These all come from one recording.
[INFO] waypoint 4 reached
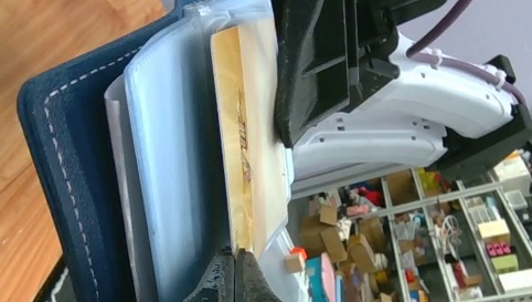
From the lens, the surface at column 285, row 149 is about 21.5 cm away.
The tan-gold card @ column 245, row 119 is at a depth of 16.3 cm.
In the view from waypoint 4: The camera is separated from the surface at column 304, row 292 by 102.1 cm.
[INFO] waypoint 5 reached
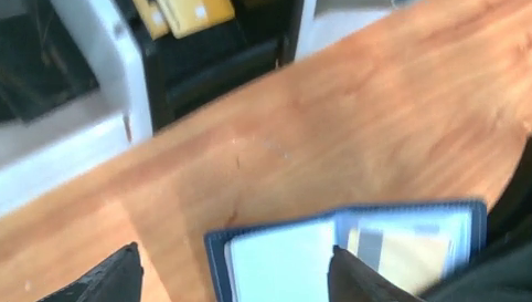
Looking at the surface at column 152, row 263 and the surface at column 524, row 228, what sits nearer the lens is the surface at column 524, row 228.
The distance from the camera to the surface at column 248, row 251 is 27.0 cm.
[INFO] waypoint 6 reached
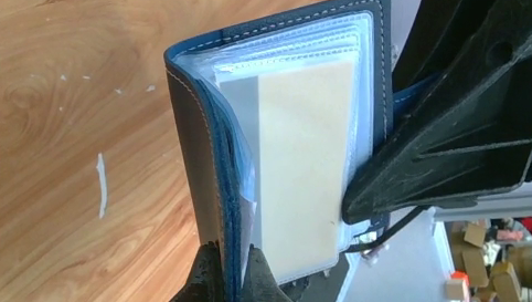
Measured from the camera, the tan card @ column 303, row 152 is 17.0 cm away.
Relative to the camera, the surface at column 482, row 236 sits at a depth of 405.8 cm.
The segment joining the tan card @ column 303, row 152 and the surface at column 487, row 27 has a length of 7.9 cm.
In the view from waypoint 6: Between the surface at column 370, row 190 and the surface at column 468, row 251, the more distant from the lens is the surface at column 468, row 251.
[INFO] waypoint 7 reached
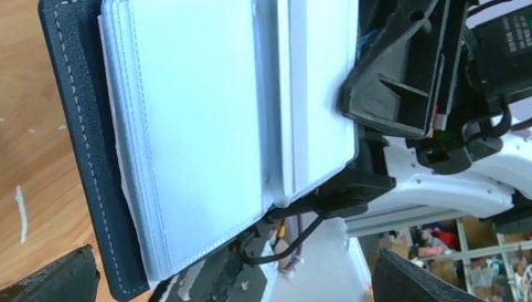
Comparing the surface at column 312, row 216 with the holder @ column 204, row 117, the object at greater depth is the surface at column 312, row 216.
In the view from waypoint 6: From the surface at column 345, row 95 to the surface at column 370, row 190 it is 4.1 cm.
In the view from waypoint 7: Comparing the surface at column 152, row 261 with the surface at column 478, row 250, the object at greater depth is the surface at column 478, row 250.
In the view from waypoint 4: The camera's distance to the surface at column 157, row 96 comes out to 12.4 cm.
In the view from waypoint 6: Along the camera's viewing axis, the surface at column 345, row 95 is 17.0 cm out.
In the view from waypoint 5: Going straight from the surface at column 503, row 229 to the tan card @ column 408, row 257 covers 5.5 cm.
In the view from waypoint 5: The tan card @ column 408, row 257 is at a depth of 26.9 cm.
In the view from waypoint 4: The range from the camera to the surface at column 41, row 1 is 44.1 cm.
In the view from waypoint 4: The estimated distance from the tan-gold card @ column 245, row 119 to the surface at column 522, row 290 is 487.0 cm.
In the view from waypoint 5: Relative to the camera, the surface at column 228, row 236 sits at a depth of 27.3 cm.
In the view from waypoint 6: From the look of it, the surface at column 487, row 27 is 17.8 cm from the camera.
